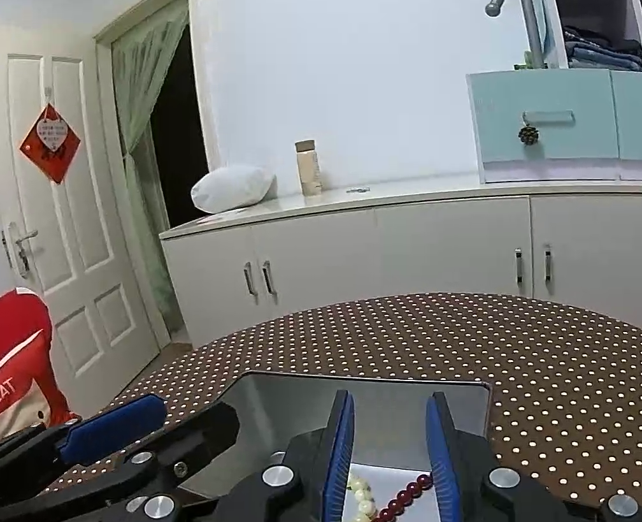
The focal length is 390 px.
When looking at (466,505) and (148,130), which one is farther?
(148,130)

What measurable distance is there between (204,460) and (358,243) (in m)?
0.91

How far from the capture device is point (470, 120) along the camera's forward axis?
4.005ft

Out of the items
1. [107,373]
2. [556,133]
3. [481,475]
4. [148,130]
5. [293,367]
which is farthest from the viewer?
[148,130]

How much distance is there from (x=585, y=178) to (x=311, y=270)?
30.40 inches

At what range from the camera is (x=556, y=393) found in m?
0.23

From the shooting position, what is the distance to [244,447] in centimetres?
21.6

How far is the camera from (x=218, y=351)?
42.5 centimetres

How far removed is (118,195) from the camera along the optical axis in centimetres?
208.8

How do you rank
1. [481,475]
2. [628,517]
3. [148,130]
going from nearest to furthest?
[628,517] → [481,475] → [148,130]

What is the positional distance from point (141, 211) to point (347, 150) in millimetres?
1449

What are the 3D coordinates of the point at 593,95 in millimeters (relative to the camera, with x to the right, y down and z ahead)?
(640, -435, 739)

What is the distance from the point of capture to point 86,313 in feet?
5.77

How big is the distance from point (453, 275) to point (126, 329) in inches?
73.18

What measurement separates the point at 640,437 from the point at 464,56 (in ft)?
4.33

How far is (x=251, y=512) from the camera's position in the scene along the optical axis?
66mm

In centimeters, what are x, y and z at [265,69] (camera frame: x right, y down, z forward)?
(-25.3, -78.6, 148.3)

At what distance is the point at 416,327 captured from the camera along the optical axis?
0.38 m

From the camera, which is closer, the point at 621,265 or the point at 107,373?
the point at 621,265

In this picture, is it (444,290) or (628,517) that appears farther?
(444,290)

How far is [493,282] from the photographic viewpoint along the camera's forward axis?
0.89m

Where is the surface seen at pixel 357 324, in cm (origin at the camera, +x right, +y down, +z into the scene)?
(3.9, 6.8, 42.0)

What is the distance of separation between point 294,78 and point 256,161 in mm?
380
